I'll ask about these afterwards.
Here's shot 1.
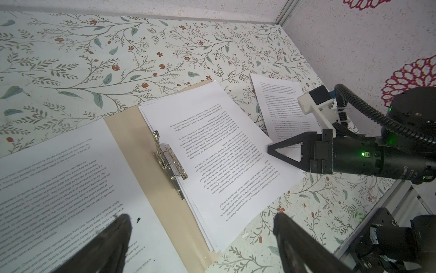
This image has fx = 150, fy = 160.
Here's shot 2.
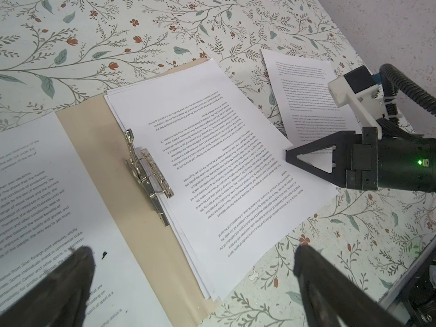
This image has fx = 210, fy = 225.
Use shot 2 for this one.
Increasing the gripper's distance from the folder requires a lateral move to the right.
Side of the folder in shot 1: left.
